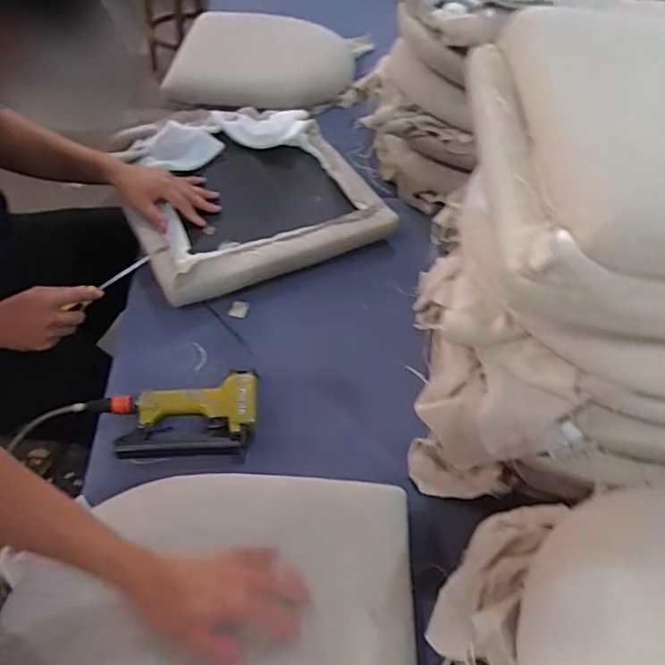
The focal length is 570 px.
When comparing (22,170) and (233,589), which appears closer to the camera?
(233,589)

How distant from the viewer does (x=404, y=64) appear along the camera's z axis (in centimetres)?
124.6

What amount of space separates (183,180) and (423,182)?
1.781 ft

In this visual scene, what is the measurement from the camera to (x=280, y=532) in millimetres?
695

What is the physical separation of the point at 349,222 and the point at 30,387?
29.18 inches

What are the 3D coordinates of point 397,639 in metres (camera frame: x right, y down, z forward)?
(0.073, 0.345, 0.640)

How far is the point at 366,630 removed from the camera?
2.063 ft

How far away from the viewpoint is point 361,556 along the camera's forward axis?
68.9cm

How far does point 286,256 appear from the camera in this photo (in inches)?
40.93

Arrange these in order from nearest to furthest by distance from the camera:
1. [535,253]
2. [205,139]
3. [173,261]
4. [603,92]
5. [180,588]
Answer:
[535,253]
[180,588]
[603,92]
[173,261]
[205,139]

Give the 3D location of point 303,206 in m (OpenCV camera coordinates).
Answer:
(-0.058, -0.251, 1.132)

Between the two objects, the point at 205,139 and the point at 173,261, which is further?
the point at 205,139

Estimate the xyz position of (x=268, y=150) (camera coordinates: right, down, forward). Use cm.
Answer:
(-13.6, -38.7, 121.3)

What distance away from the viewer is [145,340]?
1008 mm

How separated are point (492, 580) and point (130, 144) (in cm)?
102.1

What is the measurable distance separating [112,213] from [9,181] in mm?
216

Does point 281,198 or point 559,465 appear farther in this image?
point 281,198

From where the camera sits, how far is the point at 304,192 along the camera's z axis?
3.764 feet

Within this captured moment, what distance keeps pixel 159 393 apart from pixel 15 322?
0.788ft

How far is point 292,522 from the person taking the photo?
0.708 meters

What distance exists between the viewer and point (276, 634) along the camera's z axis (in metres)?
0.604

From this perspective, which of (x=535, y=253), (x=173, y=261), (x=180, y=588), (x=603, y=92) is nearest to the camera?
(x=535, y=253)

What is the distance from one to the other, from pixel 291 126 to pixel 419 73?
29.3 centimetres
